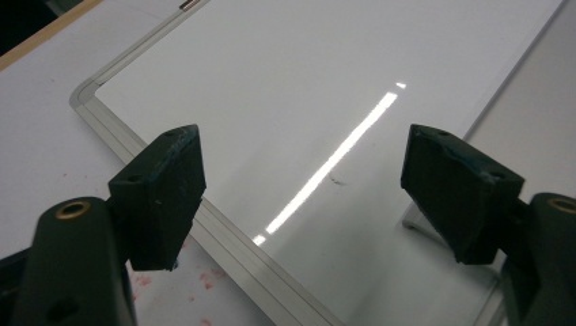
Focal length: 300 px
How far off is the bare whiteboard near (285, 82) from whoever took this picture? 0.186 m
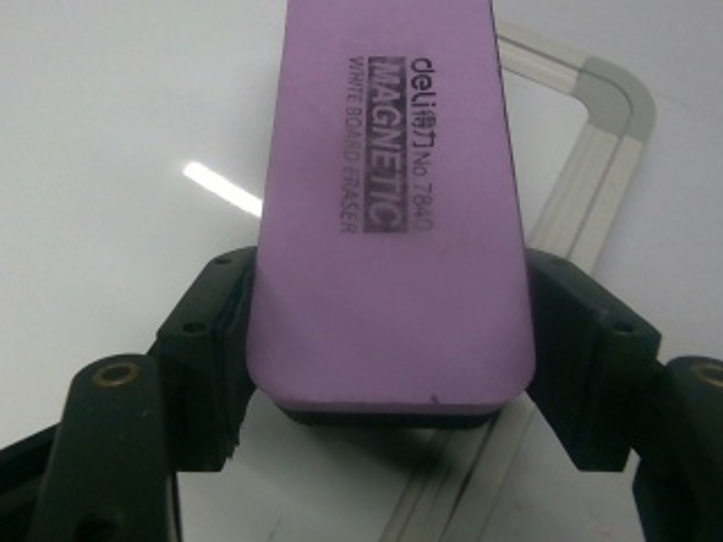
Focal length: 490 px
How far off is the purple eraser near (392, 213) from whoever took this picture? 0.091 m
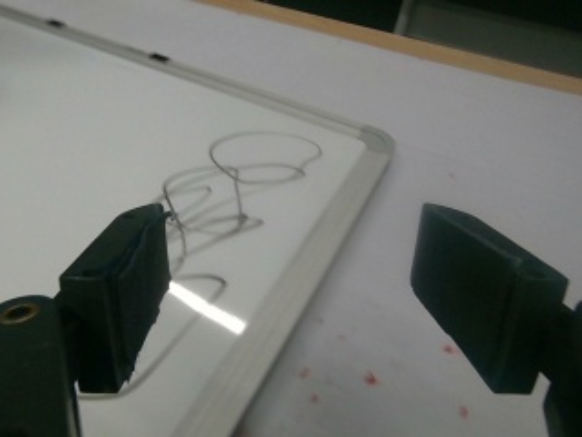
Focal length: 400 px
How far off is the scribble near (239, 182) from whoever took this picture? 0.227 m
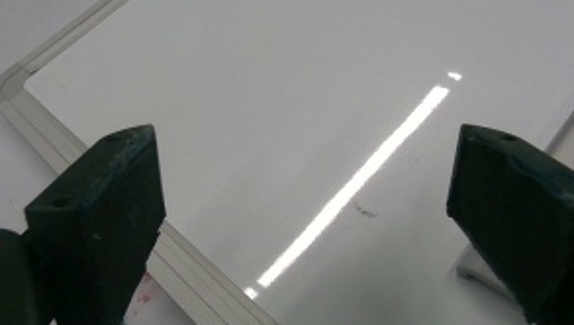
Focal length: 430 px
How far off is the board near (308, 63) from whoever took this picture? 0.192 m
